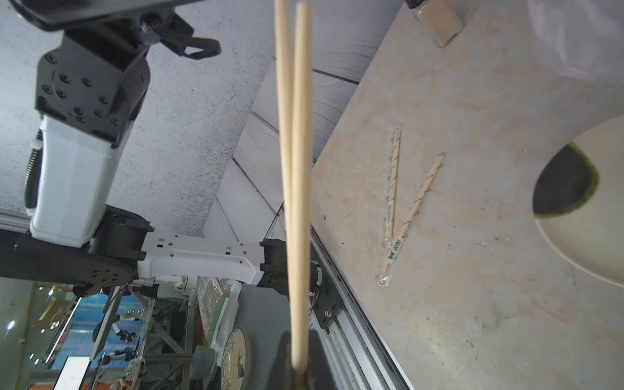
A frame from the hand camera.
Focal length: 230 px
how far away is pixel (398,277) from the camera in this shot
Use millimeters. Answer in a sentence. It's about 362 millimeters away.
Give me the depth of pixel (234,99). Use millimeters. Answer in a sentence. It's roughly 562 millimeters from the lens.
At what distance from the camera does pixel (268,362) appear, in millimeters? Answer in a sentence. The camera is 543 millimeters from pixel (268,362).
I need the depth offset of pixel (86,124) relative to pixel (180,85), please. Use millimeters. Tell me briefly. Something like -306 millimeters.
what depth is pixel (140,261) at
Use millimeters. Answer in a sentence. It's 317 millimeters away.
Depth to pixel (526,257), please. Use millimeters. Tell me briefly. Maybe 257 millimeters.
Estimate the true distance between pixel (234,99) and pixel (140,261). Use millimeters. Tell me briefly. Roughly 393 millimeters.
